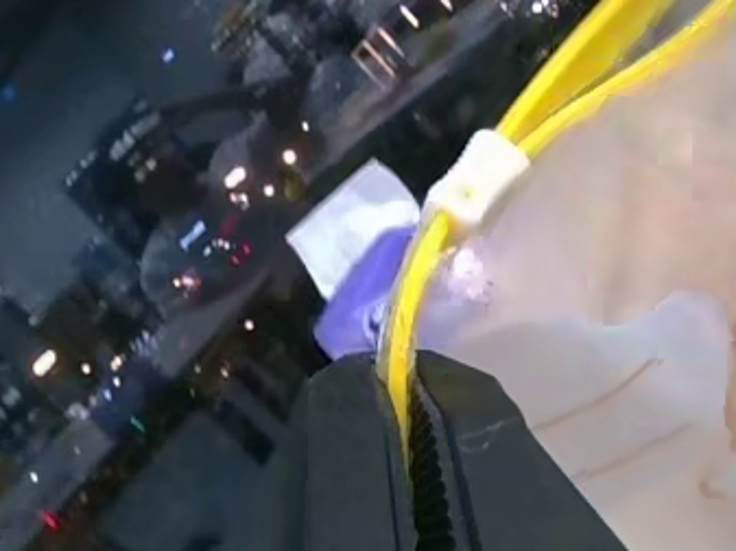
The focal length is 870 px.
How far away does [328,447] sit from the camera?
75mm

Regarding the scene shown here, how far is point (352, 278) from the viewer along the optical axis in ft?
1.840

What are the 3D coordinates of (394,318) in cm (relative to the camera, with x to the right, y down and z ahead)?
(0.3, 0.5, 9.5)

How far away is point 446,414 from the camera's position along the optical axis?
0.081 m

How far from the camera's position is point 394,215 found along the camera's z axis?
1.837ft

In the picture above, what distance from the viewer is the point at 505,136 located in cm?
10.2

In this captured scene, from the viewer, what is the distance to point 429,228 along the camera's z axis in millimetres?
101

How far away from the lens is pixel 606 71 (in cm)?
11.0

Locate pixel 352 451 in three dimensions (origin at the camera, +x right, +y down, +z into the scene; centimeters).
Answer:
(-0.2, 1.5, 7.4)

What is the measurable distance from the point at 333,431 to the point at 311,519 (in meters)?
0.011

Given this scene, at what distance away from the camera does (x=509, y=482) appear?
0.073m

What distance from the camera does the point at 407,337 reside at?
9.4 centimetres

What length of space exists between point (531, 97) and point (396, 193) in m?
0.457

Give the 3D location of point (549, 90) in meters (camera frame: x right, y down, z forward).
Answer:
(0.021, -0.022, 0.107)
